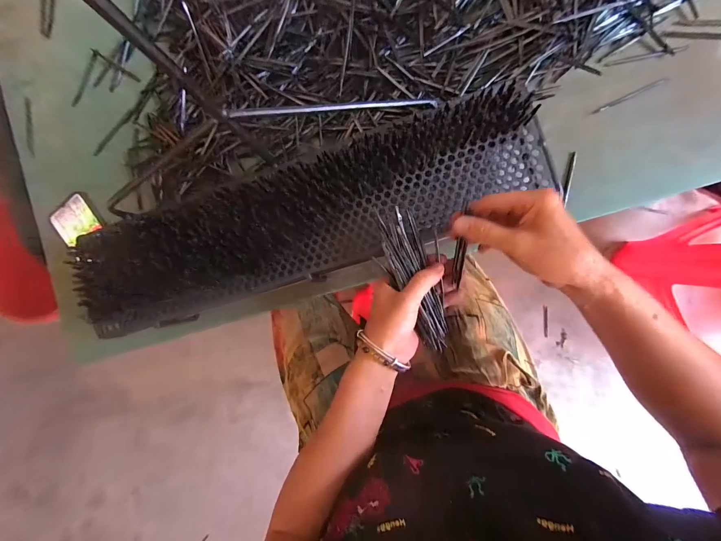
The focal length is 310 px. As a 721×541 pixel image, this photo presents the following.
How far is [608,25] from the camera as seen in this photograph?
1.341 ft

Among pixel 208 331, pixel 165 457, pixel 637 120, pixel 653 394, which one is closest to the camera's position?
pixel 653 394

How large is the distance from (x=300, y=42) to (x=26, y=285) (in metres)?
1.355

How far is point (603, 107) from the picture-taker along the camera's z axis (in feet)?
1.350

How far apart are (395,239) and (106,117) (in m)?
0.565

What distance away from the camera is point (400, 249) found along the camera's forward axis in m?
0.329

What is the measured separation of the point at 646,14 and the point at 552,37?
0.401ft

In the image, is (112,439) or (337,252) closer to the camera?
(337,252)

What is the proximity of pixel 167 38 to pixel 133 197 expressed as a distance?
0.264m

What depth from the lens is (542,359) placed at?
1032 mm

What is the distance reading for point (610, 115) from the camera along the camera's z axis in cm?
41.0

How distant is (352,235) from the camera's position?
372 mm

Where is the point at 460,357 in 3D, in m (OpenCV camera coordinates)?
(0.149, 0.129, 0.458)

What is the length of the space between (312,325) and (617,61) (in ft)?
1.914

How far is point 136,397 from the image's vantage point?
1240 millimetres

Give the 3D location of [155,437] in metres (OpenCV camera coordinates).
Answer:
(-0.834, 0.679, 1.262)

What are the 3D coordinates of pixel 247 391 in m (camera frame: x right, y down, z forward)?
(-0.438, 0.472, 1.206)

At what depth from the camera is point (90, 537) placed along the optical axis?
1336 mm

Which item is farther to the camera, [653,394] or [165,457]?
[165,457]

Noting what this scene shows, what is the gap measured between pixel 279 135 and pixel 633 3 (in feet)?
1.636

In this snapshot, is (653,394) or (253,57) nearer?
(653,394)

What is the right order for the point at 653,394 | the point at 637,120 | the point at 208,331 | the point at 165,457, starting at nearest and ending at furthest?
the point at 653,394 < the point at 637,120 < the point at 208,331 < the point at 165,457

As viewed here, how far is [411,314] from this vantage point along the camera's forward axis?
309mm
